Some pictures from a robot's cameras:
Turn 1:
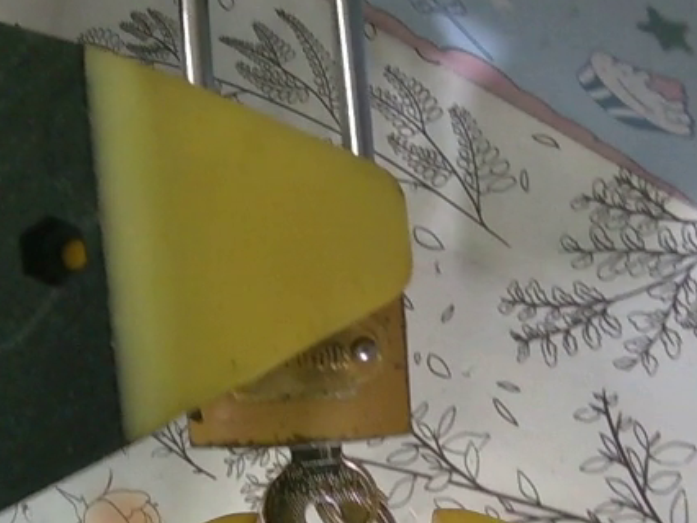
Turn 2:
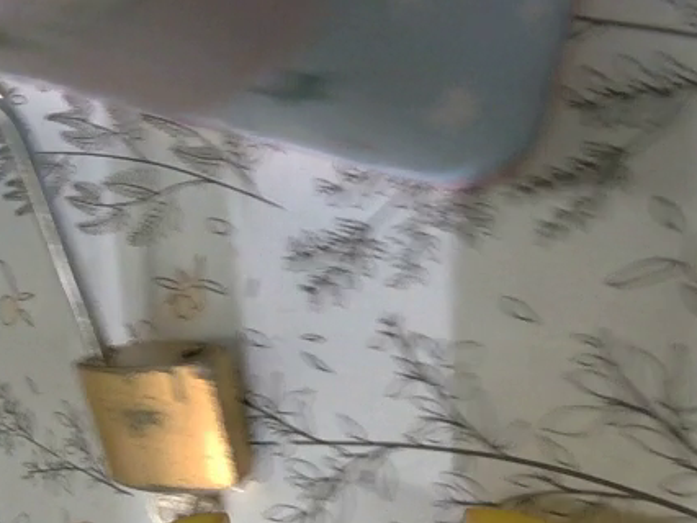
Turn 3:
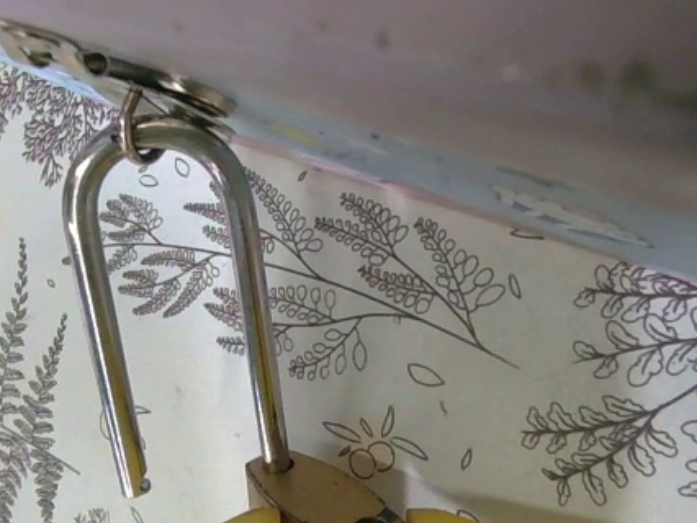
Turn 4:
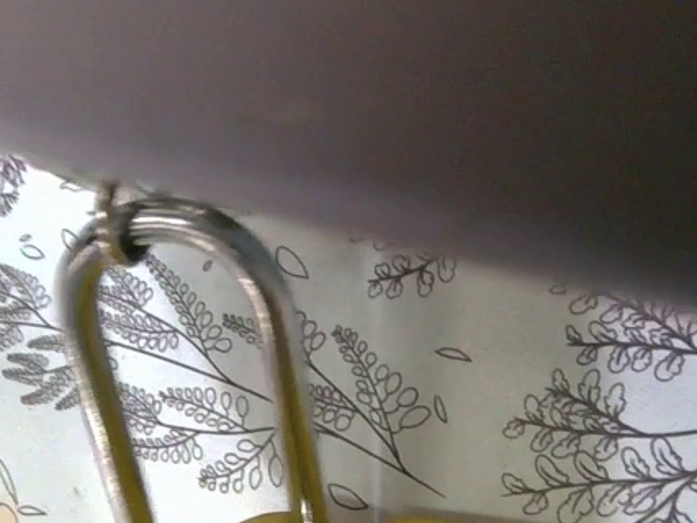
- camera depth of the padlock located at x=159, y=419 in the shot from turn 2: 11.3 cm
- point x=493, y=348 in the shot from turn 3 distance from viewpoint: 9.8 cm
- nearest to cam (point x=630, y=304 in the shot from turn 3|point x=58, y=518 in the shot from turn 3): Point x=630, y=304 in the shot from turn 3
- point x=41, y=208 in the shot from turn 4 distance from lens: 12.4 cm
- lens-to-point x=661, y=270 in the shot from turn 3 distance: 8.7 cm
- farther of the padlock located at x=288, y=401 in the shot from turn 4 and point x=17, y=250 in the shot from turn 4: Point x=17, y=250 in the shot from turn 4
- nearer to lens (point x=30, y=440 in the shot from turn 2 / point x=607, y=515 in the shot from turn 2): Point x=607, y=515 in the shot from turn 2
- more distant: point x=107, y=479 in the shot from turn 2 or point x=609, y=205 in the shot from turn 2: Point x=107, y=479 in the shot from turn 2
